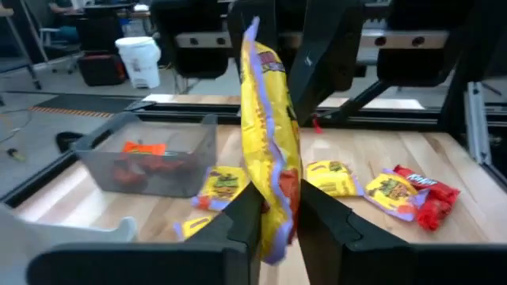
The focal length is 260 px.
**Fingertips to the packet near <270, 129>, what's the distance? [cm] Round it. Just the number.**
4

